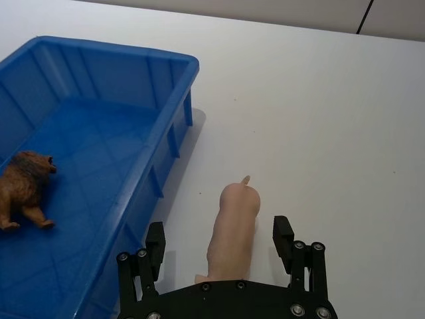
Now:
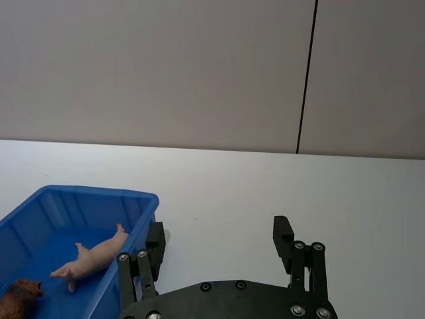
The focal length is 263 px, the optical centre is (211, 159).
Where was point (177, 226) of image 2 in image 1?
[213, 107]
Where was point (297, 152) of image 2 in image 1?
[358, 32]
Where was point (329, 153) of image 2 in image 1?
[399, 38]
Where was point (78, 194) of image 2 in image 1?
[85, 51]
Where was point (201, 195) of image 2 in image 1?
[239, 73]
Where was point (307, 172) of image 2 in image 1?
[371, 58]
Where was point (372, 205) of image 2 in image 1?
out of view
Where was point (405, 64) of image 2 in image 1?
out of view
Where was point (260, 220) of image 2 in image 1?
[315, 109]
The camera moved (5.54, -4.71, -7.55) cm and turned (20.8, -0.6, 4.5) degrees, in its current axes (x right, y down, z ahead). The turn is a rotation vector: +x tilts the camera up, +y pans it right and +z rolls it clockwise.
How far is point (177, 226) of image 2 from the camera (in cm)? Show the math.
Match in image 1: (213, 107)
Lens distortion: small
With the camera's turn undone = (213, 107) rotated by (-20.8, 0.6, -4.5) degrees = (215, 203)
Parallax in x = 215 − 177 = 38 px
Pixels from centre = 215 − 211 = 4 px
Depth = (focal length × move right − pixels from centre × move ahead) / parallax = (263 × 5.54 − 4 × (-7.55)) / 38 = (1457.02 − (-30.2)) / 38 = 1487.22 / 38 = 39.1 cm
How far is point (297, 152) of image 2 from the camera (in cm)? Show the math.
Match in image 1: (358, 32)
Lens distortion: small
With the camera's turn undone = (358, 32) rotated by (-20.8, 0.6, -4.5) degrees = (340, 126)
Parallax in x = 340 − 297 = 43 px
Pixels from centre = 340 − 211 = 129 px
Depth = (focal length × move right − pixels from centre × move ahead) / parallax = (263 × 5.54 − 129 × (-7.55)) / 43 = (1457.02 − (-973.95)) / 43 = 2430.97 / 43 = 56.5 cm
